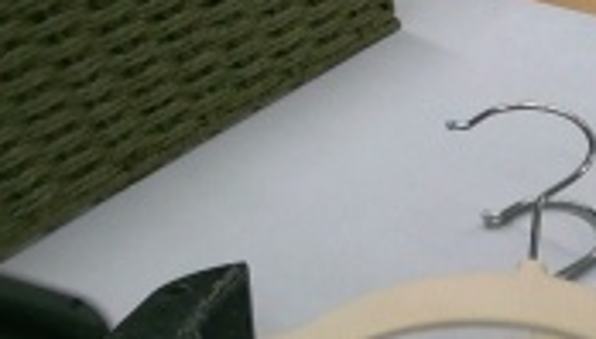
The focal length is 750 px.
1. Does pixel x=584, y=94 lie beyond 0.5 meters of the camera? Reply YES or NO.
NO
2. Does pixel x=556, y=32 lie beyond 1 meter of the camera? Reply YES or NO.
NO
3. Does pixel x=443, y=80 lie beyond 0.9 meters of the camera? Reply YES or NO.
NO
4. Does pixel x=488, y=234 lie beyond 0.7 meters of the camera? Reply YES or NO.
NO
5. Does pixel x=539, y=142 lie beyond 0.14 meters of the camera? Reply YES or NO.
YES
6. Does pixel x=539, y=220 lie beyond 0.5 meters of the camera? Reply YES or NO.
NO
